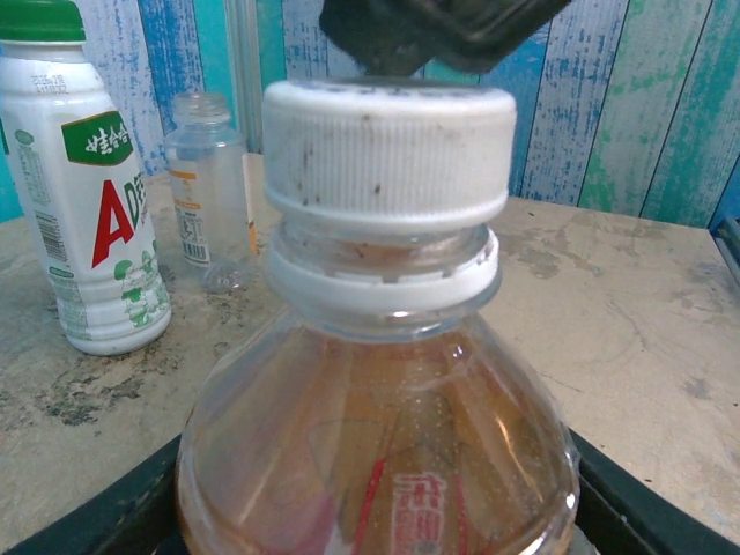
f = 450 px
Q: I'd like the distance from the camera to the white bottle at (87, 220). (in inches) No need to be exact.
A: 10in
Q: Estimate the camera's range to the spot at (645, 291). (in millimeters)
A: 395mm
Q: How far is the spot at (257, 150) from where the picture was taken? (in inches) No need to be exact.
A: 32in
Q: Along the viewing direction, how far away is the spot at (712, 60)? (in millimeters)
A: 511mm
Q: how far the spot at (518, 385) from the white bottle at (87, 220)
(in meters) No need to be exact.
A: 0.26m
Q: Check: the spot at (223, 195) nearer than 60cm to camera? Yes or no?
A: yes
